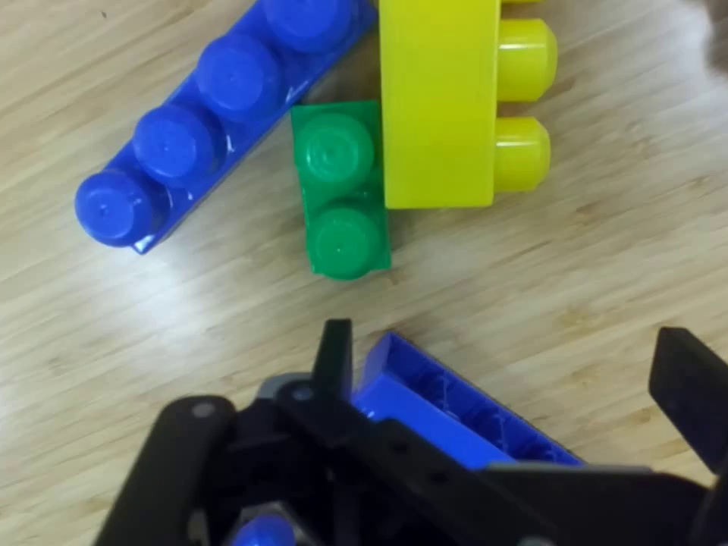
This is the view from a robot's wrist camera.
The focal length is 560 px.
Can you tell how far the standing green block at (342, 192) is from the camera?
Around 20.1 cm.

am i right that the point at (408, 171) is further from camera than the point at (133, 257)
No.

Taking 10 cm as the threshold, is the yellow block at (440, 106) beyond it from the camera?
Yes.

